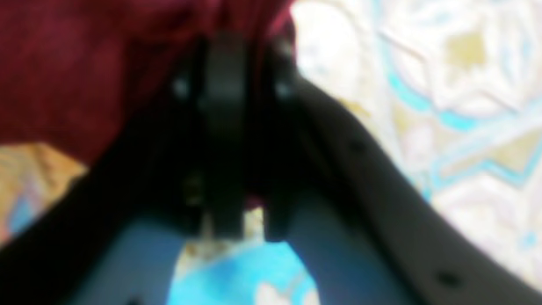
**Along the viewing direction, how far away is pixel (537, 160) in mm?**
roughly 162 mm

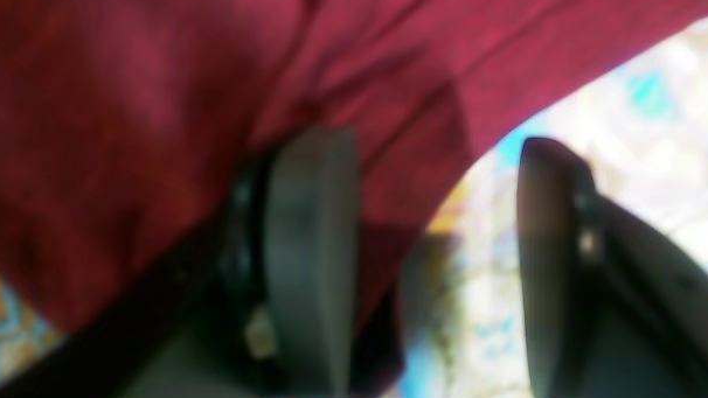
**Along the viewing direction, how far away is pixel (678, 326) in mm?**
roughly 67 mm

